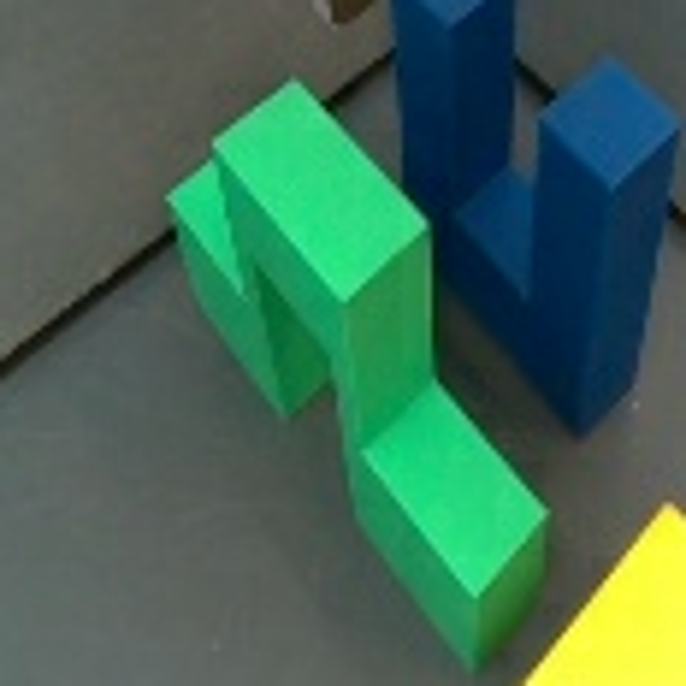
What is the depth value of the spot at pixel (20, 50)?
14.2 inches
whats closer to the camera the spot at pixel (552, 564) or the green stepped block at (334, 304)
the green stepped block at (334, 304)
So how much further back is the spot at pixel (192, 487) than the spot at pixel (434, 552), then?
2.7 inches
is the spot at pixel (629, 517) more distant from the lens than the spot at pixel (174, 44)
no
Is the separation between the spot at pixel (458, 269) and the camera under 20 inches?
yes
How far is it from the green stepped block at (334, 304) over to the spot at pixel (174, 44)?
6.8 inches
